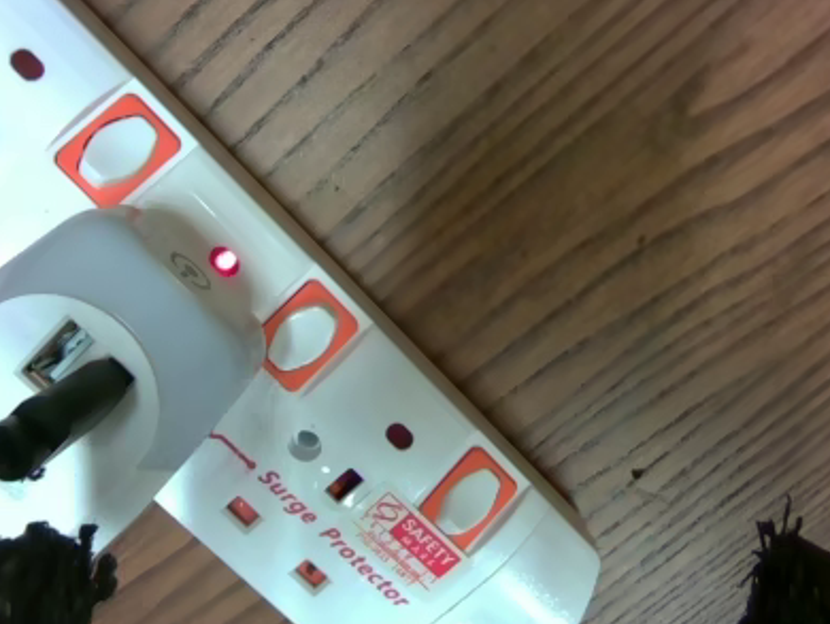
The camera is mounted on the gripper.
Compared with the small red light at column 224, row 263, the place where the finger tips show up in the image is lower.
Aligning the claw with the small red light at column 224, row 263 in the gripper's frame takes 4.4 cm to the left and 2.0 cm up.
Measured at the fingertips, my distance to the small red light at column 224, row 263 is 8.2 cm.
